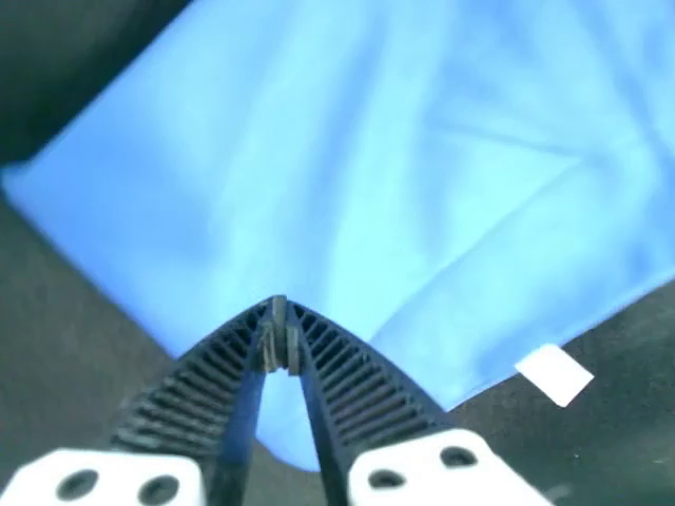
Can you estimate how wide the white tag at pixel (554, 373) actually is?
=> 24 mm
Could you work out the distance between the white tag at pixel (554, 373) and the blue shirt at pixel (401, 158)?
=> roughly 102 mm
